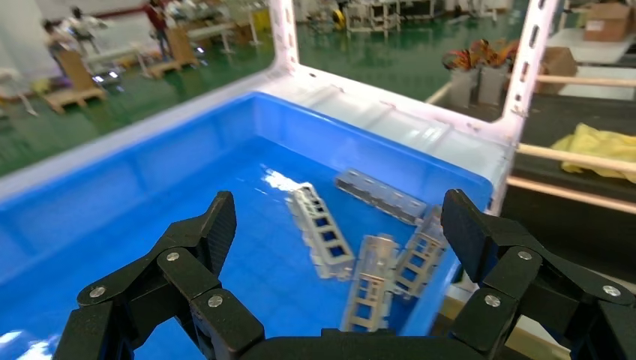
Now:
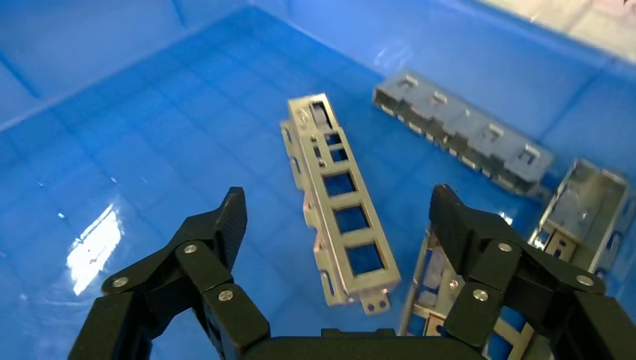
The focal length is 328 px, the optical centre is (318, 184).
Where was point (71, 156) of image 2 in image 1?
[171, 222]
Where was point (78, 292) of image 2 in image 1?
hidden
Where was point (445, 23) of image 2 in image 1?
[365, 145]
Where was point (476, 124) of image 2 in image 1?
[388, 192]
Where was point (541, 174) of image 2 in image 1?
[421, 213]
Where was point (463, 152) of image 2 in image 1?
[382, 206]
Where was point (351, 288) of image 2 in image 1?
[331, 263]
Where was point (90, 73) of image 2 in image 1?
[173, 177]
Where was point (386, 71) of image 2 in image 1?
[340, 169]
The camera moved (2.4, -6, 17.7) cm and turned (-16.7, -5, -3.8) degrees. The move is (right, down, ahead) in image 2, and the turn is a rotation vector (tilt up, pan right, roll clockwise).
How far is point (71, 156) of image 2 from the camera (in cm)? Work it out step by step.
In image 1: (171, 222)
Lens distortion: small
Without the rotation = (171, 222) rotated by (16.7, 5, 3.8) degrees = (204, 117)
Disparity in x = 204 − 71 = 133 px
Pixels from centre = 204 − 318 = -114 px
Depth = (focal length × move right − pixels from centre × move ahead) / disparity = (328 × 2.4 − (-114) × 17.7) / 133 = (787.2 − (-2017.8)) / 133 = 2805 / 133 = 21.1 cm
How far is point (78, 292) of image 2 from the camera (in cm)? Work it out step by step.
In image 1: hidden, so can't triangulate
Depth ≈ 16.1 cm
